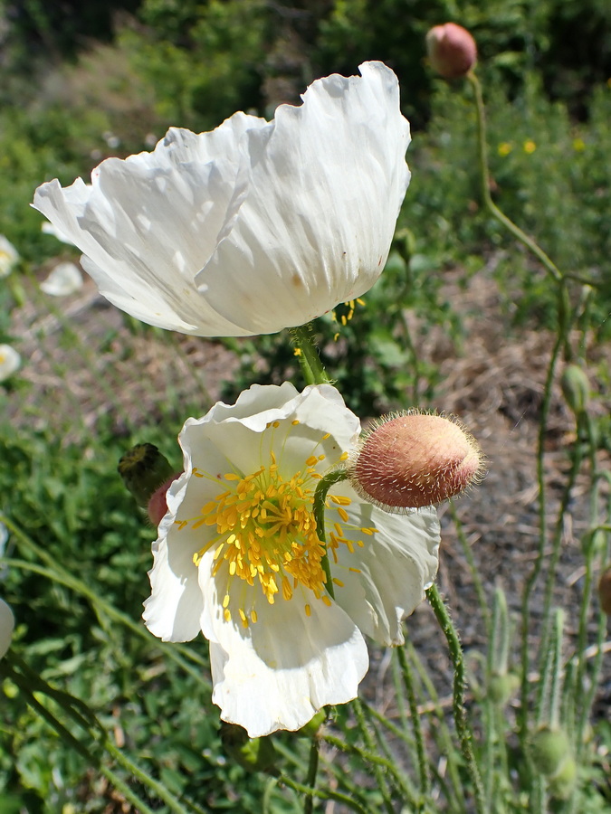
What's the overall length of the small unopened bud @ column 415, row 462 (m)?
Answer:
around 0.023 m
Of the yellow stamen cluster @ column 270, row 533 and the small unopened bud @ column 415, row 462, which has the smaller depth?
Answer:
The small unopened bud is the nearer one.
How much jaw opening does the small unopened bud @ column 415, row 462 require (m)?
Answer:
Best guess: 0.016 m.
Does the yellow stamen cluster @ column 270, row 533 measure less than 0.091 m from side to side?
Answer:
yes
